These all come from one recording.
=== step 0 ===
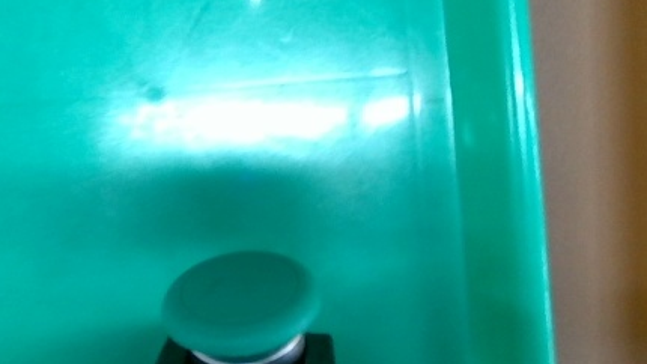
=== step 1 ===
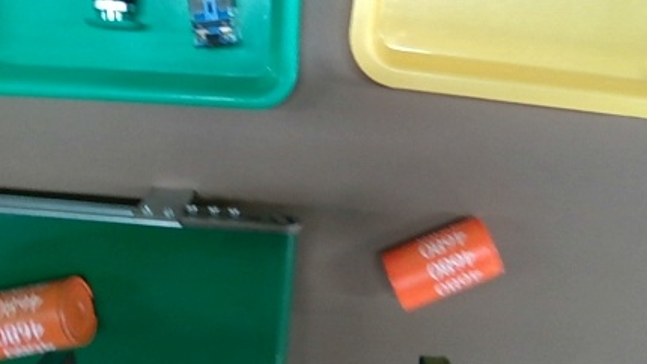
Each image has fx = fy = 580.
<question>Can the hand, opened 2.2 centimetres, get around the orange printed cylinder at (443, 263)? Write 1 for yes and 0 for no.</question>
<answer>0</answer>
